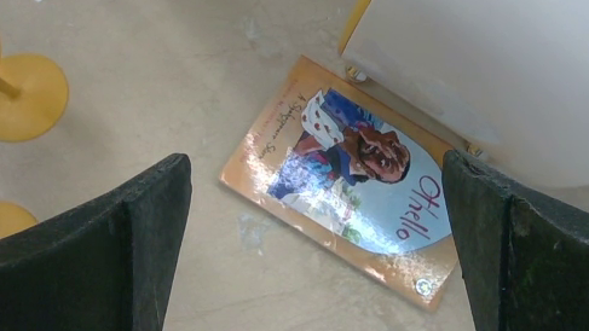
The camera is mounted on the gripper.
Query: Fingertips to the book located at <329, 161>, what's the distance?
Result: I'd put it at 24.5 centimetres.
